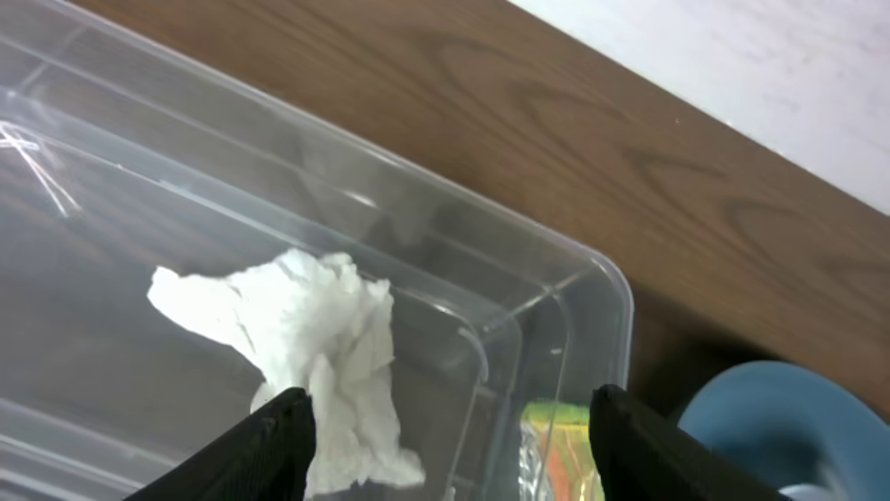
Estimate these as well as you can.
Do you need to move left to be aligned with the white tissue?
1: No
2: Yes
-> 2
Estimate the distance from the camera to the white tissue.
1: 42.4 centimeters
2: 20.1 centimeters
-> 2
